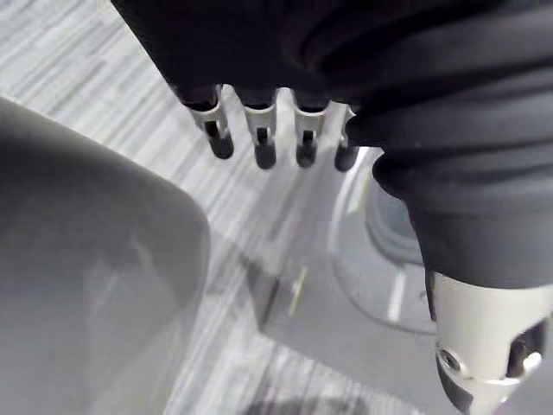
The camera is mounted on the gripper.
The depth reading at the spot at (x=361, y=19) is 4.5 centimeters.
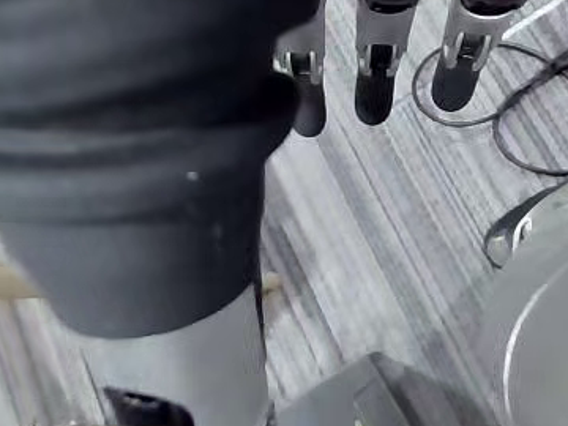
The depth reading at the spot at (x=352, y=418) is 47.7 centimeters.
